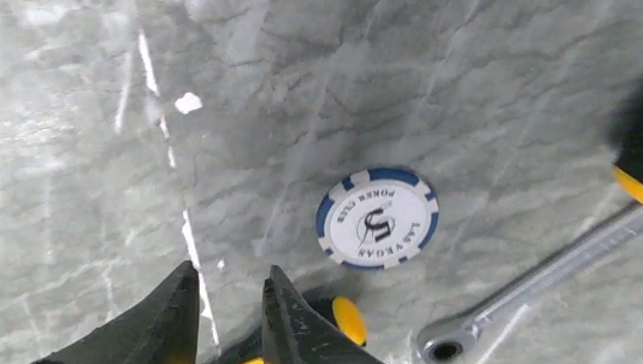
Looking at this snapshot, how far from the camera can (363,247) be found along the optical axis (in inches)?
7.07

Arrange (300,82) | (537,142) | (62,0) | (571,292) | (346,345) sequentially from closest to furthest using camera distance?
1. (346,345)
2. (62,0)
3. (300,82)
4. (537,142)
5. (571,292)

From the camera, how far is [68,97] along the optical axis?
0.454 ft

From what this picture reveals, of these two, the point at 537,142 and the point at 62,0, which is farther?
the point at 537,142

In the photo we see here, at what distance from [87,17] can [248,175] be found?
0.208ft

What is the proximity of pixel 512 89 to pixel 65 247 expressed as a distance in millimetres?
148

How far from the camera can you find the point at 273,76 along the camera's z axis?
0.474 feet

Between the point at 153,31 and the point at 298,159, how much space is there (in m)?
0.056

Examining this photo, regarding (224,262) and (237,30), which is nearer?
(237,30)

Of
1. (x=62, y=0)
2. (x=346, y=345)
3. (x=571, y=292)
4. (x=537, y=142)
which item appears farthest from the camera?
(x=571, y=292)

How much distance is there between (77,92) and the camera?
0.453 feet

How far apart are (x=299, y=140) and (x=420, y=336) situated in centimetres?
10.2

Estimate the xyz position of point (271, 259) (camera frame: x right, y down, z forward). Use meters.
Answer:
(-0.018, 0.027, 0.180)

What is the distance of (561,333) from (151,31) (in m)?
0.195

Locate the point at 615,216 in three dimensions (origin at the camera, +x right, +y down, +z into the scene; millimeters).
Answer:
(99, 12, 189)

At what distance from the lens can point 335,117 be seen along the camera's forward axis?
15.4 cm

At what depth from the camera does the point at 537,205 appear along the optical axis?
18.2 centimetres

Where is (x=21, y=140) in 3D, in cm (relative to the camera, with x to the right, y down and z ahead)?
(-8.8, -1.3, 14.3)

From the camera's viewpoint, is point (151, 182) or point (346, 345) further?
point (151, 182)

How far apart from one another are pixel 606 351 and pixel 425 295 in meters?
0.091

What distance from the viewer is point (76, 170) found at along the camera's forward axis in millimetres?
151

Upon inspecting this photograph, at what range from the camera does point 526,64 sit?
15.4cm

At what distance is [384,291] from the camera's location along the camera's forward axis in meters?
0.195
